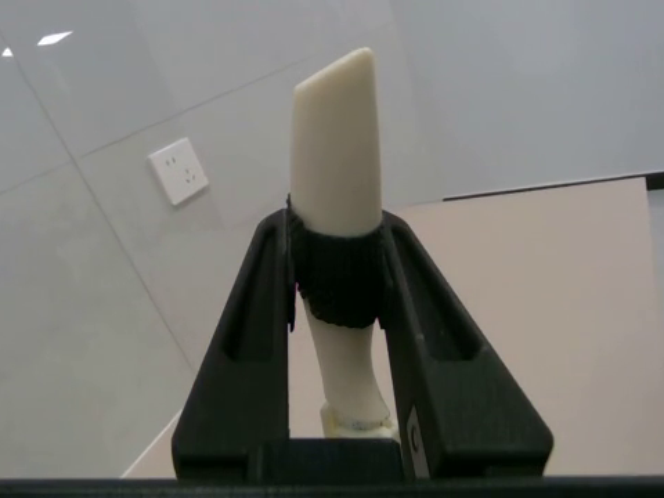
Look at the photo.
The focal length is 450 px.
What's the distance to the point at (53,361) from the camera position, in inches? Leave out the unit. 20.7
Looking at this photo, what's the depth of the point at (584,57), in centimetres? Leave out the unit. 164.1
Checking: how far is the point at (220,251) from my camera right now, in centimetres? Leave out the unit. 79.7
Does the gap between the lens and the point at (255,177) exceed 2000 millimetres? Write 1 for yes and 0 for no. 0
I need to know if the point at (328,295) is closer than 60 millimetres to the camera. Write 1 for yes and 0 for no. 0
